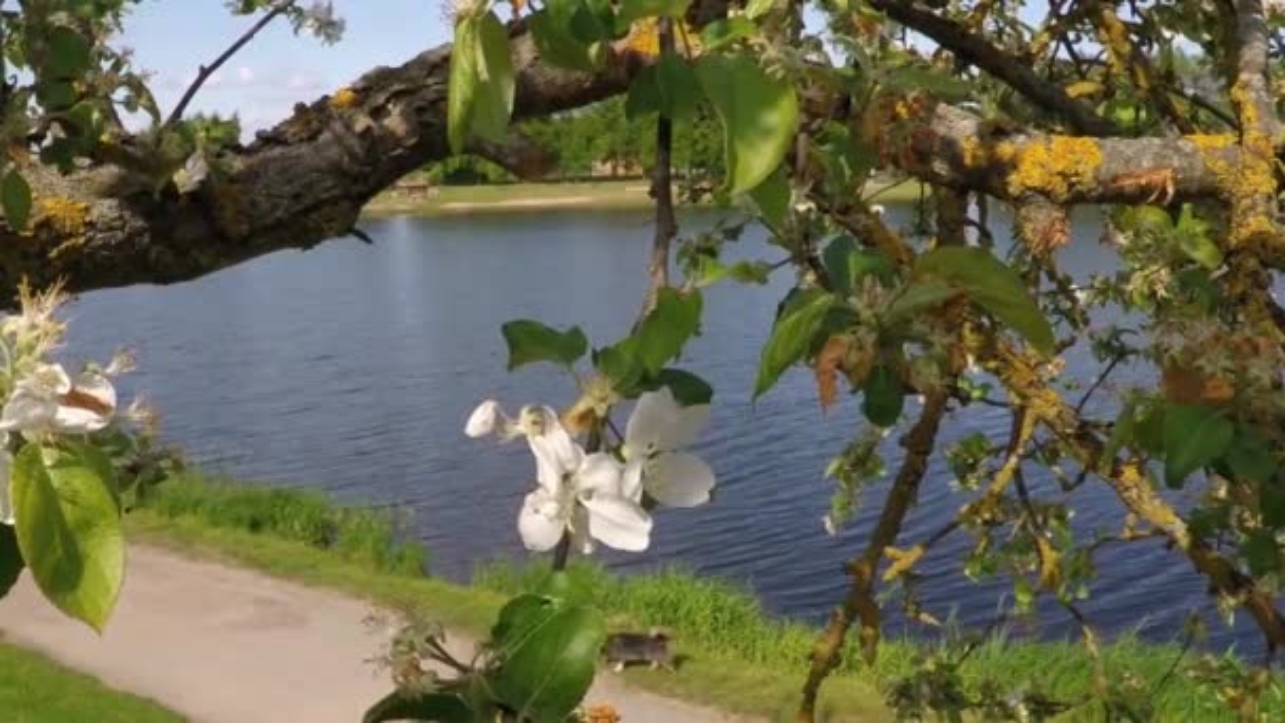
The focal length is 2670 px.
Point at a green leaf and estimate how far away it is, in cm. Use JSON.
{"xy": [68, 531], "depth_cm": 82.3}
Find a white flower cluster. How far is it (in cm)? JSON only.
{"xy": [603, 474], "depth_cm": 86.0}
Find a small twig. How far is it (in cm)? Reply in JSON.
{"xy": [662, 193], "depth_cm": 94.1}
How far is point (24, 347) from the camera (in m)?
0.85
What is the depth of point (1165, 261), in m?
1.36
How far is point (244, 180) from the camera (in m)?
1.36
